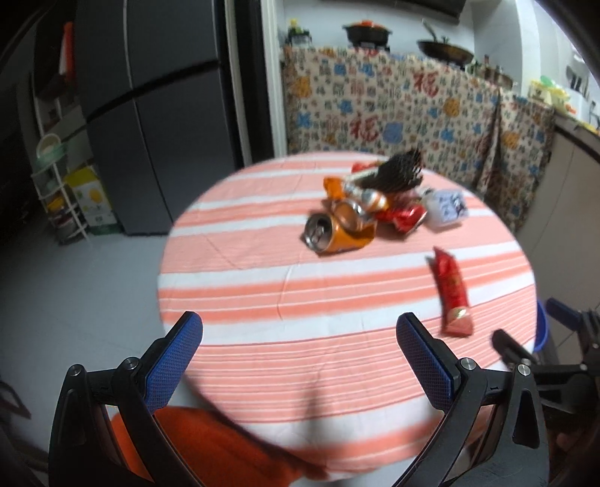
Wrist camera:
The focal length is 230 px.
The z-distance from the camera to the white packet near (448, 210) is 323 millimeters.
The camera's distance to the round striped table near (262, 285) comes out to 275 millimeters.
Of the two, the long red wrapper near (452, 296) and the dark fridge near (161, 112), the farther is the dark fridge.
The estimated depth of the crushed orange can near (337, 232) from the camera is 294 millimeters.
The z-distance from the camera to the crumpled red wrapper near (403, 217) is 304 millimeters.
